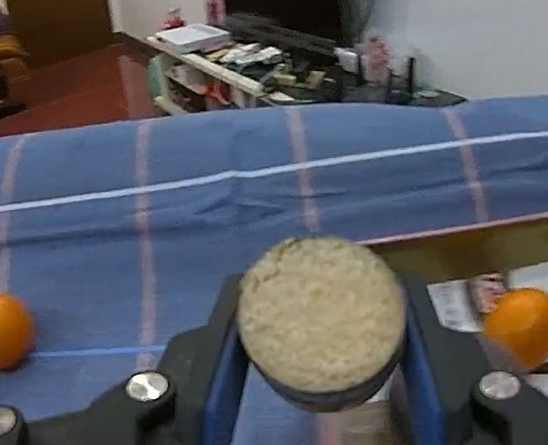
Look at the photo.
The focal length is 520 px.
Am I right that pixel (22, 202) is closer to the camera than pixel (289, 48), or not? Yes
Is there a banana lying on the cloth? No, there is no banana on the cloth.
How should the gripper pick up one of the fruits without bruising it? Grip it gently around the sides.
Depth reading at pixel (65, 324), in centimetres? 25.3
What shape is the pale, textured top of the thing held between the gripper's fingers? It is round, like a disc.
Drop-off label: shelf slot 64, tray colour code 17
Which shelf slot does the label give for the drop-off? Shelf slot 64
